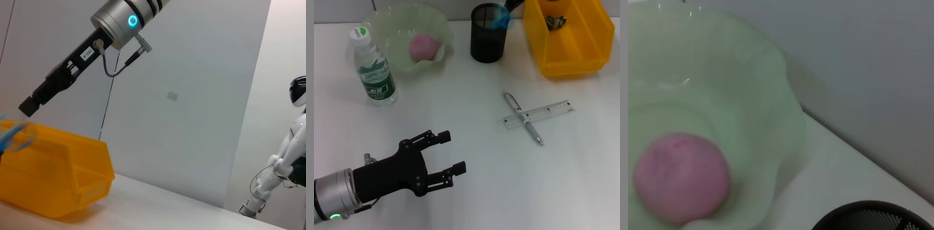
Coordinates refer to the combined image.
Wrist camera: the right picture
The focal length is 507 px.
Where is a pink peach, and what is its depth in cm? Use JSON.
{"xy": [681, 177], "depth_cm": 34.0}
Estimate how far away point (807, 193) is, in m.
0.393
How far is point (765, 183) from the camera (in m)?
0.364
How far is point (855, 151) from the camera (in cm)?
41.8
